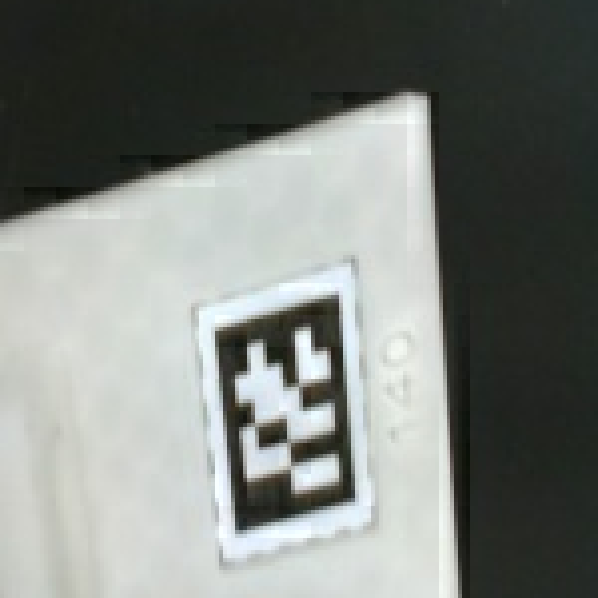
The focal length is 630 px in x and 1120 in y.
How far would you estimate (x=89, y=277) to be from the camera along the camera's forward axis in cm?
9.7

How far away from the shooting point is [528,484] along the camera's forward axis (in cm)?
11.9

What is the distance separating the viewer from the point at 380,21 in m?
0.108

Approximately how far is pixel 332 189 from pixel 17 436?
50mm

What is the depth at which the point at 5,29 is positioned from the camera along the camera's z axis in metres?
0.104

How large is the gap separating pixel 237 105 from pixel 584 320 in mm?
65

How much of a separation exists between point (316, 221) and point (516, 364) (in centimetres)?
4.2

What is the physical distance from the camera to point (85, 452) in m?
0.099

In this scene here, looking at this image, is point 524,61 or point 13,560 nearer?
point 13,560

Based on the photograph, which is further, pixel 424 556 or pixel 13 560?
pixel 424 556

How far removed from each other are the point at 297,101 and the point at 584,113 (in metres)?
0.049

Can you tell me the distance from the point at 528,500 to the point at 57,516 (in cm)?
8.3

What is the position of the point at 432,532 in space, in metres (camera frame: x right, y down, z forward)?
(0.022, 0.021, 0.104)

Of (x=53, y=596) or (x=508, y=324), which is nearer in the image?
(x=53, y=596)

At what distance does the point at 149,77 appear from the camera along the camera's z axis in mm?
107

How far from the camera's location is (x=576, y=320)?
4.55 inches

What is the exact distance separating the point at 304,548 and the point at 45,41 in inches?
2.55

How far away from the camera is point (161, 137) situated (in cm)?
10.8

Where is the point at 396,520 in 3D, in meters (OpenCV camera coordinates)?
(0.016, 0.020, 0.104)

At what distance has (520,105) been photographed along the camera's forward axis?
0.364 feet

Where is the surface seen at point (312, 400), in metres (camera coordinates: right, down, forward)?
(0.002, 0.009, 0.101)
